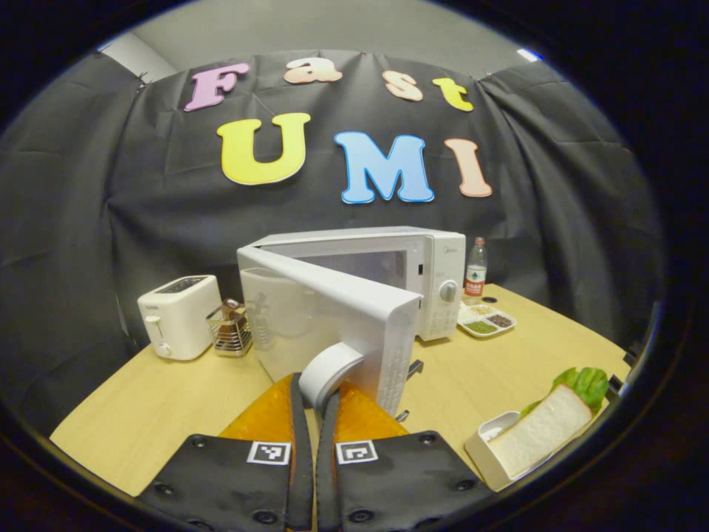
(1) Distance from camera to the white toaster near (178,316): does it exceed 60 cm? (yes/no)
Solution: No
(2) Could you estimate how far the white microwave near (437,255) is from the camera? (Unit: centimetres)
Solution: I'd say 44.5 cm.
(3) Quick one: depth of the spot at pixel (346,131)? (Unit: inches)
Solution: Looks like 29.7 in.
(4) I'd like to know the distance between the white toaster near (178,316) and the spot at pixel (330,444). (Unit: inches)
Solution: About 19.0 in, straight-line.
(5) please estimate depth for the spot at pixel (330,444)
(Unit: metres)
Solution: 0.069 m or so.
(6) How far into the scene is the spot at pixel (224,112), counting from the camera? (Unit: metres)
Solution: Roughly 0.634 m from the viewpoint.
